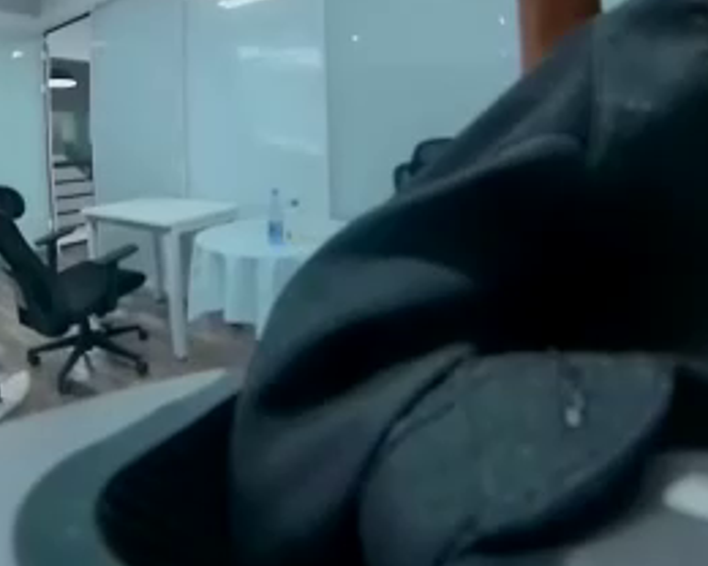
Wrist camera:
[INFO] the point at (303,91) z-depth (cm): 215.2
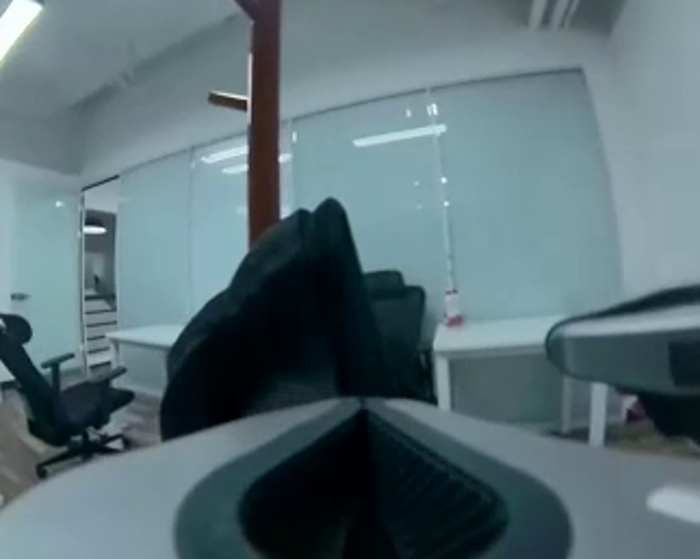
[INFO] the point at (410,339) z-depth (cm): 203.6
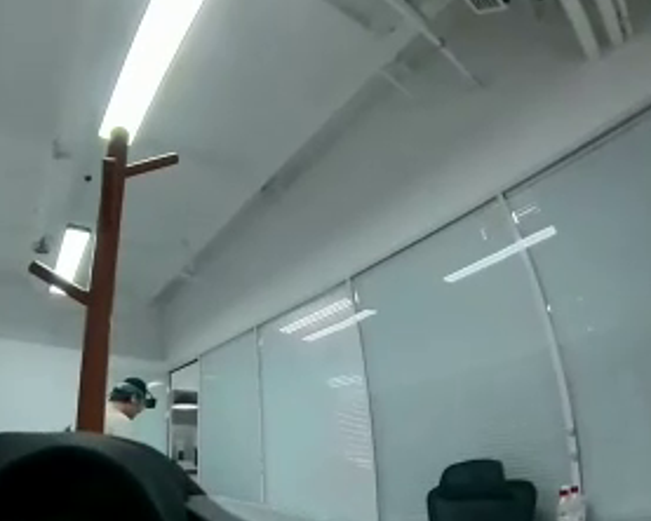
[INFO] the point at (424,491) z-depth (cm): 187.8
